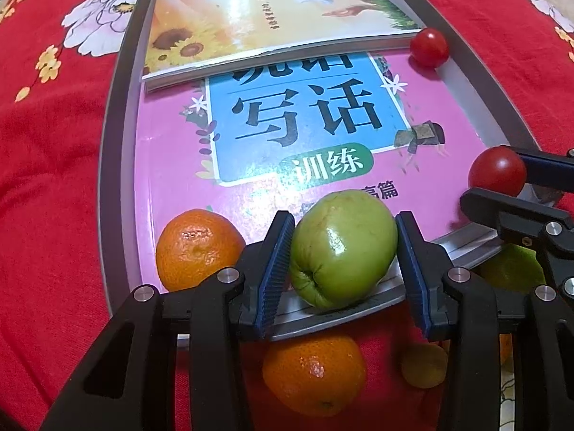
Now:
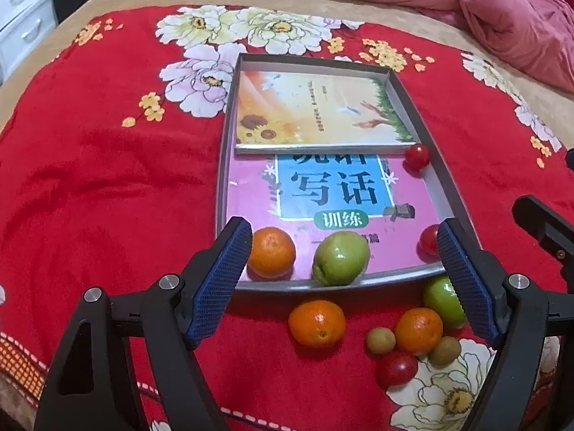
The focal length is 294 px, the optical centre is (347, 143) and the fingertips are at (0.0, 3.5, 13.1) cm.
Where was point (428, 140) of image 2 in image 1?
[440, 24]
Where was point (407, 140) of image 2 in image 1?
[408, 27]
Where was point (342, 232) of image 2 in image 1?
[338, 194]
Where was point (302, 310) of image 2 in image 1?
[287, 364]
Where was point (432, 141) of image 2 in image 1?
[448, 25]
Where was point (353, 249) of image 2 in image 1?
[369, 229]
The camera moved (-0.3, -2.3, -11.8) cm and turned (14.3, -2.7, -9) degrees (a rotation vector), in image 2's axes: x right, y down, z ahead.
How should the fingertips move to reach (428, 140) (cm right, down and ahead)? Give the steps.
In image 1: (440, 24)
Lens distortion: too large to triangulate
Estimated depth ≈ 33.9 cm
Right of the camera ≈ 9.5 cm
Down from the camera ≈ -0.4 cm
Offset = (right, down, depth) - fingertips = (9.5, -0.4, 33.9) - (0.0, 3.5, 13.1) = (9.5, -3.9, 20.8) cm
Would the fingertips close on that exact spot? no
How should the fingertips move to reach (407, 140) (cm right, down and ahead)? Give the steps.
In image 1: (408, 27)
Lens distortion: too large to triangulate
Estimated depth ≈ 34.4 cm
Right of the camera = (x - centre x) × depth / focal length = (407 - 347) × 34.4 / 294 = 7.0 cm
Down from the camera = (y - centre y) × depth / focal length = (140 - 143) × 34.4 / 294 = -0.4 cm
Offset = (right, down, depth) - fingertips = (7.0, -0.4, 34.4) - (0.0, 3.5, 13.1) = (7.0, -3.9, 21.3) cm
Would the fingertips close on that exact spot? no
